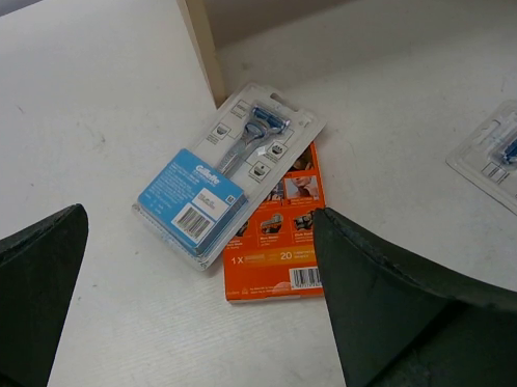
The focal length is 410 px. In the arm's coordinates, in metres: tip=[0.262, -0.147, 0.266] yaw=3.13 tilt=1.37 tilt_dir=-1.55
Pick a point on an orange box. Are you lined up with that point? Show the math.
Orange box: at (269, 257)
Spot straight below the gripper: (254, 312)
Error right in the picture ≈ 0.017 m
Error up in the picture ≈ 0.042 m
Picture right, in the arm's axes = (cos(yaw), sin(yaw)) = (cos(3.13), sin(3.13)) = (-1.000, 0.012)
Picture up, in the arm's axes = (-sin(yaw), cos(yaw)) = (-0.012, -1.000)
Move = error right · picture right + error up · picture up = 0.017 · (-1.000, 0.012) + 0.042 · (-0.012, -1.000) = (-0.018, -0.042) m
Target = tip + move = (0.262, -0.147) + (-0.018, -0.042) = (0.244, -0.189) m
Length of the move = √((-0.018)² + (-0.042)²) = 0.046 m
Lined up (within 0.02 m)? 0.046 ≥ 0.02, so no
